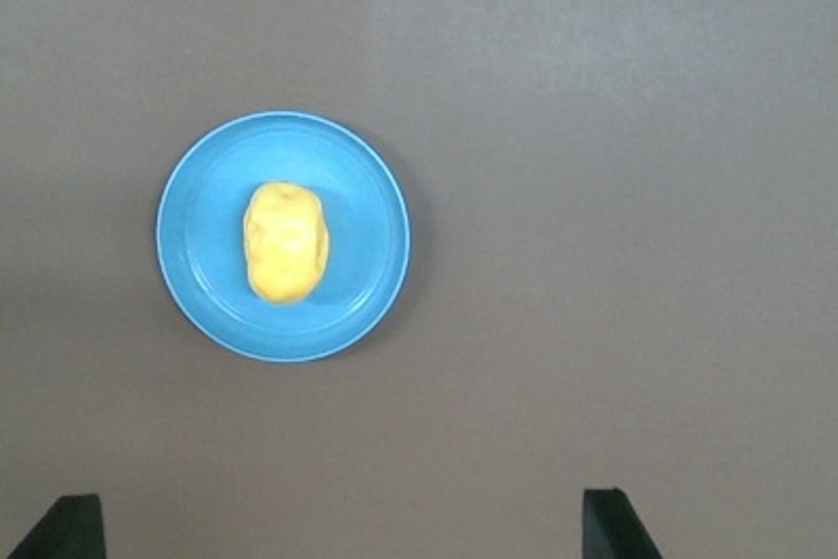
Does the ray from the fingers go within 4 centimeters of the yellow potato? no
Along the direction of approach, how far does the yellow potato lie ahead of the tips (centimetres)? 44.2
